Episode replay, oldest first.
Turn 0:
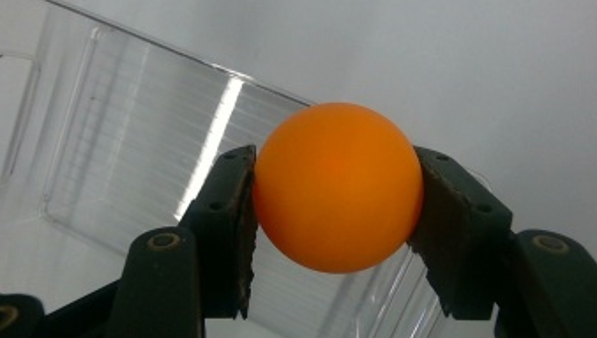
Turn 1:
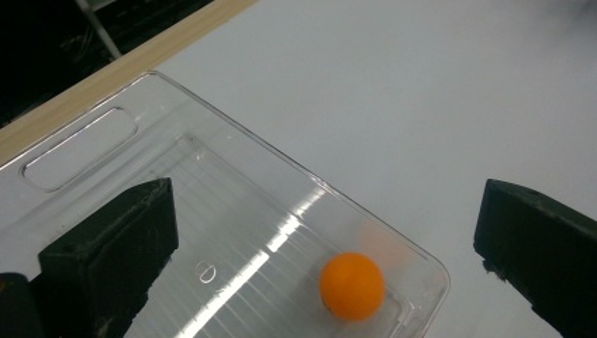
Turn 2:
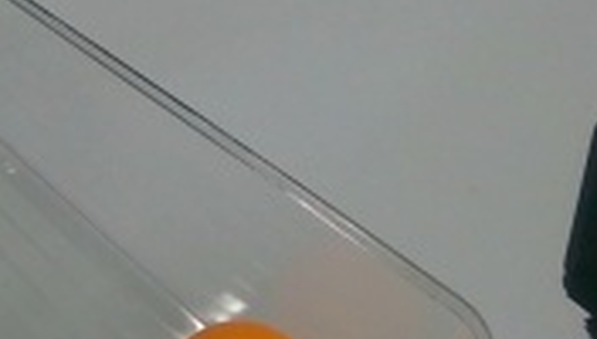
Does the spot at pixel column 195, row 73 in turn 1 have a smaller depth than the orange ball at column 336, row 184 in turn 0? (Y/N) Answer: N.
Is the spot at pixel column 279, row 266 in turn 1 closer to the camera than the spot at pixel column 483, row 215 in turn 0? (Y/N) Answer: N.
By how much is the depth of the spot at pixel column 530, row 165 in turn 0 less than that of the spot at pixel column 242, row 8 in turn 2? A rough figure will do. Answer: 13 centimetres.
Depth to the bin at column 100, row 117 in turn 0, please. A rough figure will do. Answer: 27 centimetres.
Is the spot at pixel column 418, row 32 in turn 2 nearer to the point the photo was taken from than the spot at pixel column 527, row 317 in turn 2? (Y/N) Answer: N.
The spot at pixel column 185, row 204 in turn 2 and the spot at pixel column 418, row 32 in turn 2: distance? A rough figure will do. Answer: 19 centimetres.
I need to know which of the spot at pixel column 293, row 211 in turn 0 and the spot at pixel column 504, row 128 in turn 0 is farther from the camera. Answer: The spot at pixel column 504, row 128 in turn 0.
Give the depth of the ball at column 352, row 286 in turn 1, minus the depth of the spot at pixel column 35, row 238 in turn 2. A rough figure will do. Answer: -6 centimetres.
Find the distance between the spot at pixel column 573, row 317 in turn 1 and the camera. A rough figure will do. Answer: 6 centimetres.
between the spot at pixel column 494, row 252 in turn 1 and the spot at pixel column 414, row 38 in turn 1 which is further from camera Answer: The spot at pixel column 414, row 38 in turn 1.
